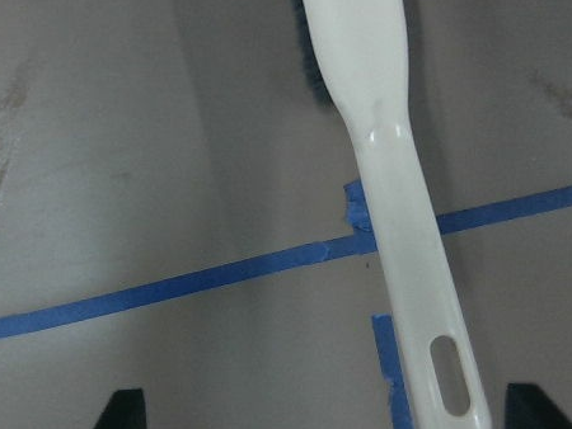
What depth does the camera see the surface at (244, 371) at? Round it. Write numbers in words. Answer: Thirty centimetres.
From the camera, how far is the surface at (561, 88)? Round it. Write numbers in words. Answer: Twenty-eight centimetres.
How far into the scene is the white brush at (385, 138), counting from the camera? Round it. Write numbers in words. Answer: Twenty-two centimetres.
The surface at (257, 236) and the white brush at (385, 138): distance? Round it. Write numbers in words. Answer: Nine centimetres.
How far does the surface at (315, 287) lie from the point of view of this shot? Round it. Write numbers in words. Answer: Twenty-nine centimetres.
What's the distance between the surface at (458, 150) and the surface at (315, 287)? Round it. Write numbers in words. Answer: Ten centimetres.
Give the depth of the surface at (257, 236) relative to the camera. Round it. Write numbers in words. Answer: Twenty-nine centimetres.
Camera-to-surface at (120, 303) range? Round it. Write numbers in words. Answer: Twenty-nine centimetres.
